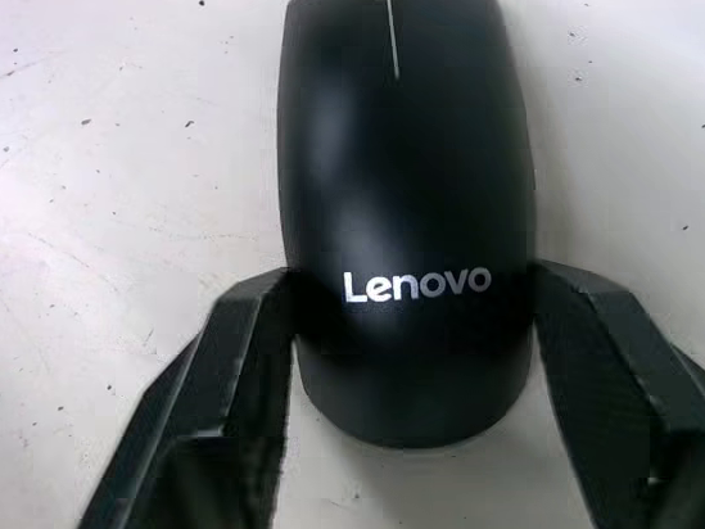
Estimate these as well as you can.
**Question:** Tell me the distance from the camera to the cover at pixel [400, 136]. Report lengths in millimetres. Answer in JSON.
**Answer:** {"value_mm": 92}

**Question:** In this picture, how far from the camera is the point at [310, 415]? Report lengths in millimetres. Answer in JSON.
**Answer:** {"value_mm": 101}

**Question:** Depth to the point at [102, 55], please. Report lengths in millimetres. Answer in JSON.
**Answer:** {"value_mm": 145}

